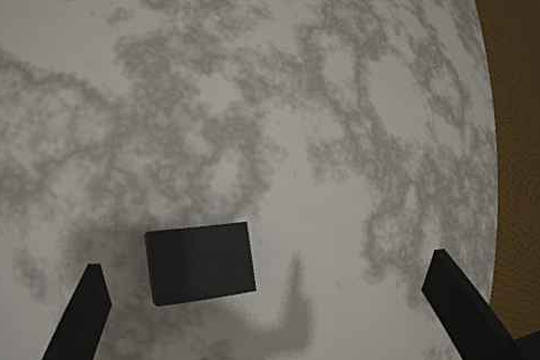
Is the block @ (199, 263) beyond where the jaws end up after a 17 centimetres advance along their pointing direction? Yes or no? No.
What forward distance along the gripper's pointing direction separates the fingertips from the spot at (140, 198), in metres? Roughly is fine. Approximately 0.10 metres.
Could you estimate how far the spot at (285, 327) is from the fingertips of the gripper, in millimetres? Approximately 127 millimetres.
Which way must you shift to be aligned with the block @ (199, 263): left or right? Left.
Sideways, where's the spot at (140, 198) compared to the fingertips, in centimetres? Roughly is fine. Left by 6 centimetres.
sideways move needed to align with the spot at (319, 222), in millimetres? Right by 48 millimetres.
